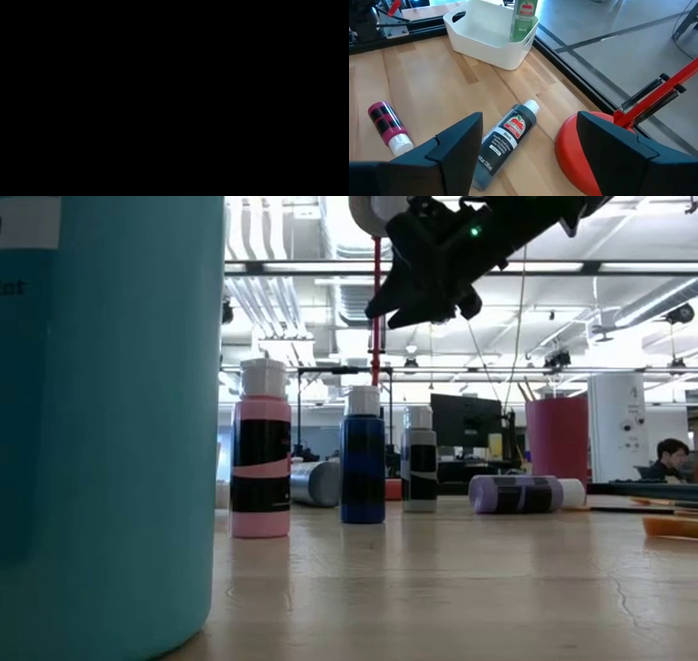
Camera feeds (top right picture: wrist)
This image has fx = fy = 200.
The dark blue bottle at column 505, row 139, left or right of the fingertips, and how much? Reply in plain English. About 1.0 inches to the left, I think.
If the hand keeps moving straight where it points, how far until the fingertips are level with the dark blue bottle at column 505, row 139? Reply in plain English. 5.5 inches.
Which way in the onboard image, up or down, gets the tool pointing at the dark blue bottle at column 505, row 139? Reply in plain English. Looks like down.
